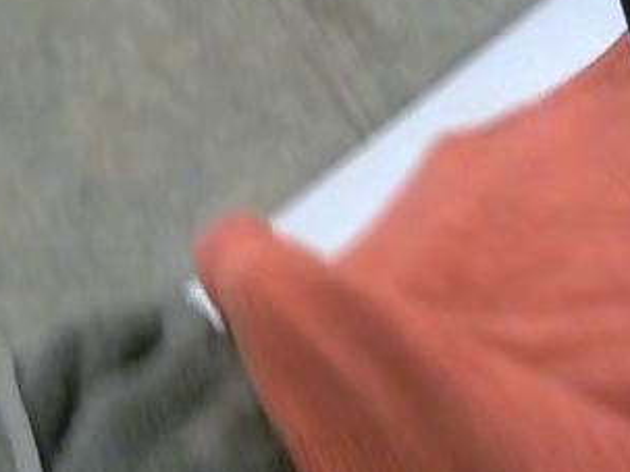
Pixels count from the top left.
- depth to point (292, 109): 24 inches
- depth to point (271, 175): 24 inches
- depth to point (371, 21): 25 inches
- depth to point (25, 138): 21 inches
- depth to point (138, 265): 23 inches
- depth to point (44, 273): 22 inches
